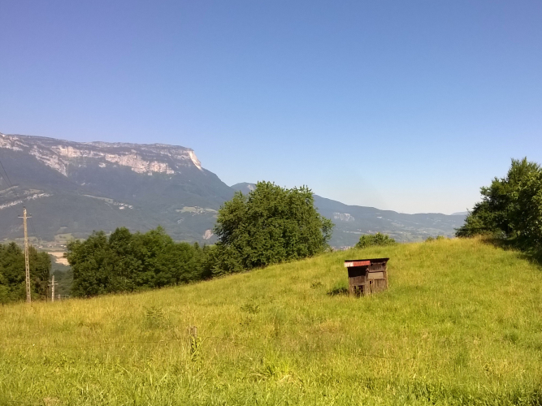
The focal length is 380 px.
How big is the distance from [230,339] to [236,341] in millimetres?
219

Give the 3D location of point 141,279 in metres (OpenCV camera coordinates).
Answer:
(-20.69, 12.32, 60.98)

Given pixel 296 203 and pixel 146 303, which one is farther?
pixel 296 203

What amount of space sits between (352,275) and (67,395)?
12960 millimetres

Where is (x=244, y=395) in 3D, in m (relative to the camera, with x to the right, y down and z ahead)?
(-0.35, 2.58, 5.13)

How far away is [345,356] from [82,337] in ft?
22.2

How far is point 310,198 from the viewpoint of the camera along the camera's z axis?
165 ft

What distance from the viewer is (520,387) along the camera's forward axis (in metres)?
5.70

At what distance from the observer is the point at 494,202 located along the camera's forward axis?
4368 centimetres

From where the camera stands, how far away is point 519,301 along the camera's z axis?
1304 cm

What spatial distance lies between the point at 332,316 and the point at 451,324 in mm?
3402

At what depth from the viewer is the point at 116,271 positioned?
60.0 meters

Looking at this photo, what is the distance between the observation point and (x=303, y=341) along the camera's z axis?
29.0 ft

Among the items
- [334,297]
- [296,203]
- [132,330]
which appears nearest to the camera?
[132,330]

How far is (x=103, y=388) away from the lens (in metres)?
5.36

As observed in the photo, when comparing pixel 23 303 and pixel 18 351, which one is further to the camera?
pixel 23 303

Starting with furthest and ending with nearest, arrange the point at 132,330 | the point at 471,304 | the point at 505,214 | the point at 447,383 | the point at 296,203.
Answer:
the point at 296,203, the point at 505,214, the point at 471,304, the point at 132,330, the point at 447,383

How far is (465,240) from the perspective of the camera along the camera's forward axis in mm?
26126

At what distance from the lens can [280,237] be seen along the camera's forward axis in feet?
150

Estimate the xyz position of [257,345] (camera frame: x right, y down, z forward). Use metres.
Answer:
(-0.30, 3.21, 8.60)

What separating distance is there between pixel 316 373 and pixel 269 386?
1.13m

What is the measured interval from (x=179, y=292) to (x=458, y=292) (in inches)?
599

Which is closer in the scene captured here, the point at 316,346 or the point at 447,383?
the point at 447,383
